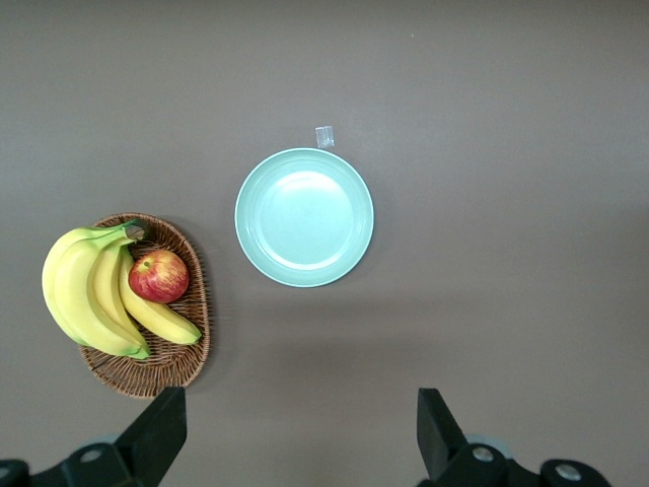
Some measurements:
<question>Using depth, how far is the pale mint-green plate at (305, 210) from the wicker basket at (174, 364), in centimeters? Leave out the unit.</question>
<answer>31</answer>
